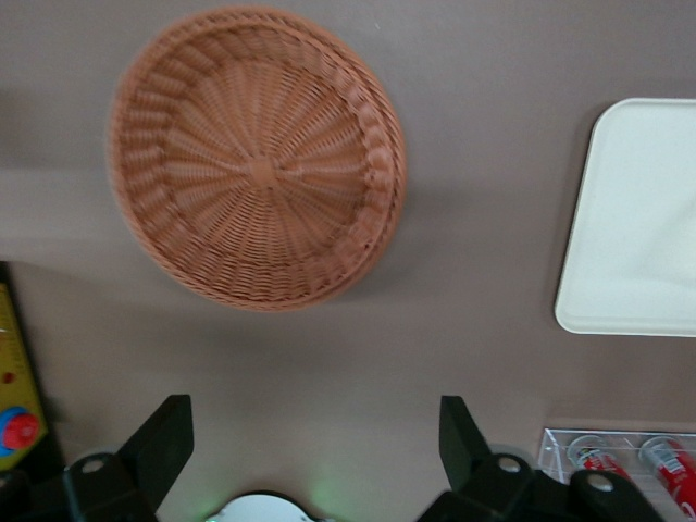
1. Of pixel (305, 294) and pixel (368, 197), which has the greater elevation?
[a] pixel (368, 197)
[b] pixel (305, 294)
[b]
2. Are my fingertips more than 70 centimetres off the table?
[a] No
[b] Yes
[a]
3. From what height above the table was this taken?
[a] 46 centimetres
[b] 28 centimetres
[a]
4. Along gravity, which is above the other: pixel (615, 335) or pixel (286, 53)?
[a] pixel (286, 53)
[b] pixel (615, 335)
[a]
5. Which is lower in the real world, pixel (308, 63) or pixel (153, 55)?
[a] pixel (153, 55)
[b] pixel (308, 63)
[b]
